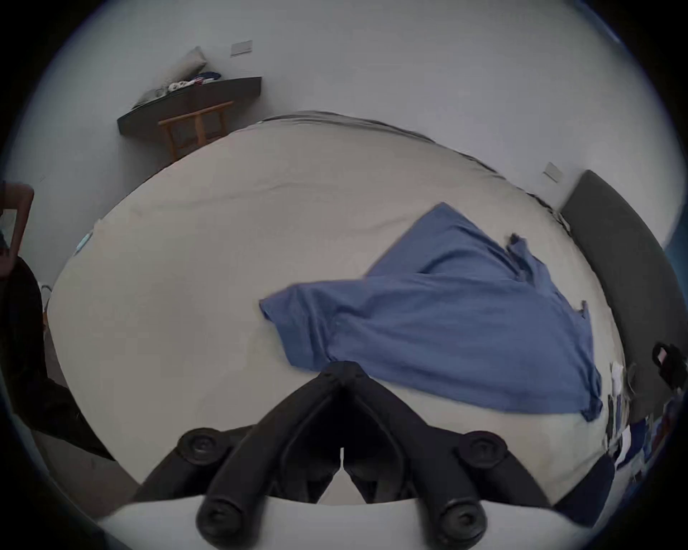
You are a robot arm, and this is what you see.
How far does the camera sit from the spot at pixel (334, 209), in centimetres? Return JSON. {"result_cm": 33.1}
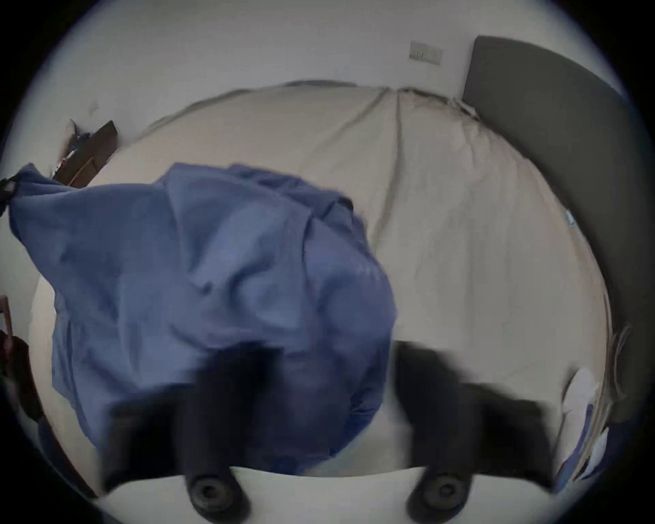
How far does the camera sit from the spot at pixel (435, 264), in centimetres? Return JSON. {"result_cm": 15.6}
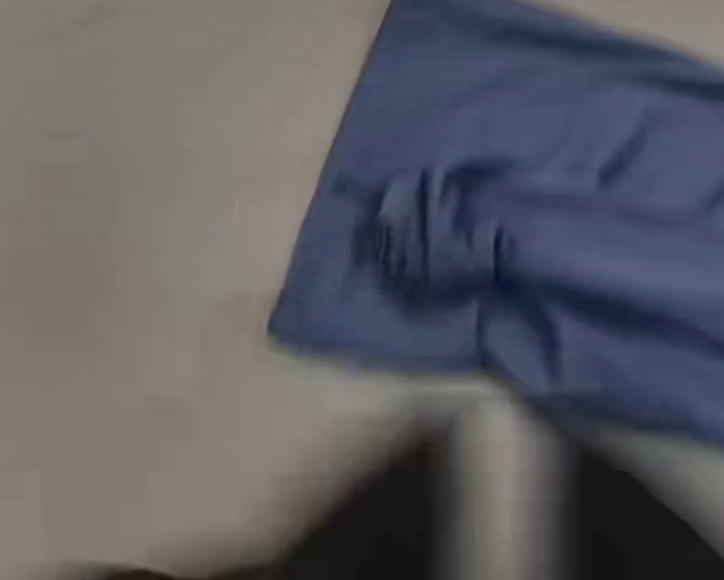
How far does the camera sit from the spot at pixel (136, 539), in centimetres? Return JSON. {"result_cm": 19.0}
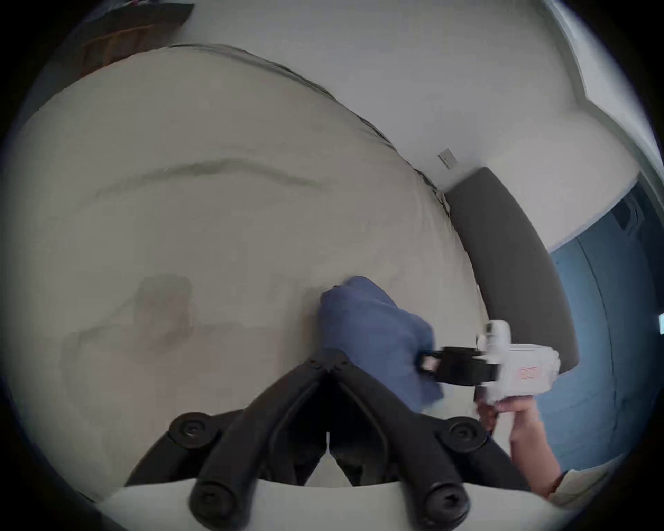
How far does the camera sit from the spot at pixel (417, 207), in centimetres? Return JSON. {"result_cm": 70.6}
